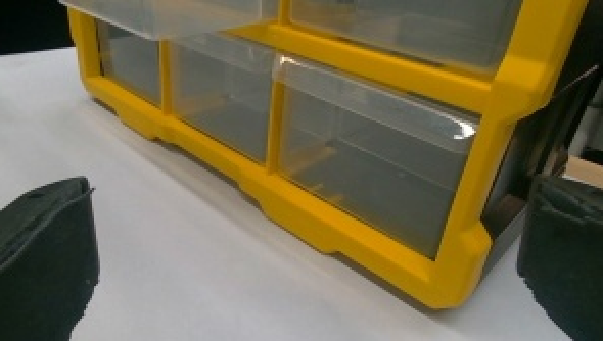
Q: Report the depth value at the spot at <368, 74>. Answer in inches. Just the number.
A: 8.3
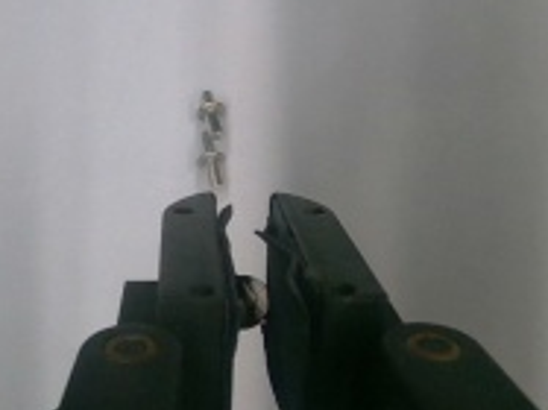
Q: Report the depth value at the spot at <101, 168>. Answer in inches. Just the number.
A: 7.8
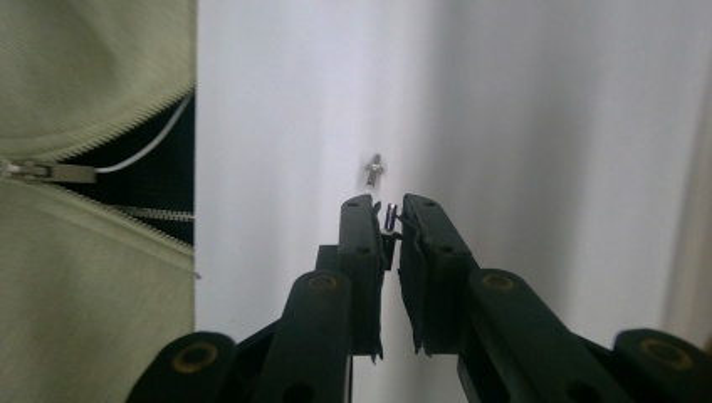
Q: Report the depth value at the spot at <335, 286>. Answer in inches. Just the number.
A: 2.9
